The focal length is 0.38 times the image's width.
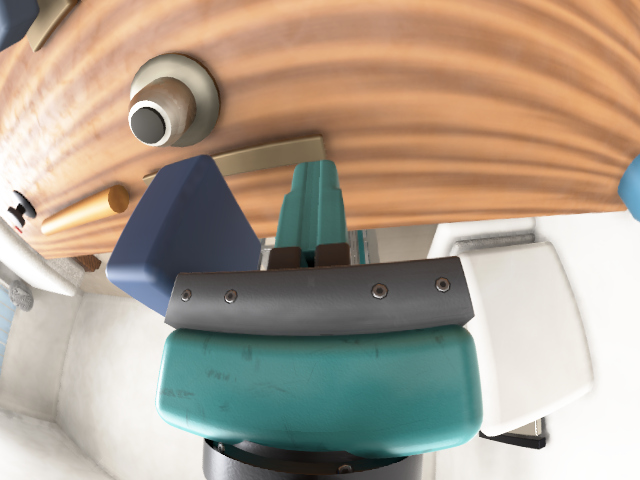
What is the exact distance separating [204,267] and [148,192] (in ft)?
0.21

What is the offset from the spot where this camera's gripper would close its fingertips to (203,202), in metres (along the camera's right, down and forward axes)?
(-0.069, 0.005, 0.003)

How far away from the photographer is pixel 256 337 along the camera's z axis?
0.06 meters

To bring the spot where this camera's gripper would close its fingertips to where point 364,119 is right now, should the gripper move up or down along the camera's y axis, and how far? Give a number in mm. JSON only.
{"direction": "up", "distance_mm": 81}

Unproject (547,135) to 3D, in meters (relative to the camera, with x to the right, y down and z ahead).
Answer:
(0.260, -0.119, 0.174)

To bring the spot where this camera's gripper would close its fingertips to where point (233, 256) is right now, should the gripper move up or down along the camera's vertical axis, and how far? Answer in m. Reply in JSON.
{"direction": "down", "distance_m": 0.039}

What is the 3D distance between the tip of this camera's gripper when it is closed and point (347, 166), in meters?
0.13

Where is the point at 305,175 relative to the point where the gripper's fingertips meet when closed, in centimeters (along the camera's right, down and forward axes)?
(-0.7, -0.2, -2.2)

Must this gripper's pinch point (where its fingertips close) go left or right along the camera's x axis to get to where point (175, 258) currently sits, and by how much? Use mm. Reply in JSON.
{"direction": "left", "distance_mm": 70}

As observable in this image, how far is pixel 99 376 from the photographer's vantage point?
2.21 m

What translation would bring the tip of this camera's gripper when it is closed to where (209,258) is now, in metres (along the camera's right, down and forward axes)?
(-0.066, 0.038, 0.006)

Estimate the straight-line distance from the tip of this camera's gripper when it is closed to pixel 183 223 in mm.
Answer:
75

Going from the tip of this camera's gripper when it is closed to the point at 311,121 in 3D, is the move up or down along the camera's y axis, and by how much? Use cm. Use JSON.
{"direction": "up", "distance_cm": 7.9}

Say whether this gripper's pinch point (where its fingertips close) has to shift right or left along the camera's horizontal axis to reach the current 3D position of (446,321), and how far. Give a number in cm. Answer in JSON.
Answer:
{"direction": "right", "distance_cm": 3.2}

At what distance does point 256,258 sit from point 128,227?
0.368 feet

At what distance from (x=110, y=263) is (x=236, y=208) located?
0.10m

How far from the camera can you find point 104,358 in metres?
2.39

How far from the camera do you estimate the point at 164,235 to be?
0.10 metres

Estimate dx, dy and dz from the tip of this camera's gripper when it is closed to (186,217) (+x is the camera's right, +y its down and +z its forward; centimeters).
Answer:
(-7.1, 1.5, -1.4)

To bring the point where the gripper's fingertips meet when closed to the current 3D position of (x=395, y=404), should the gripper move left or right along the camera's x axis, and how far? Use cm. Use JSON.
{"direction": "right", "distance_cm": 1.7}
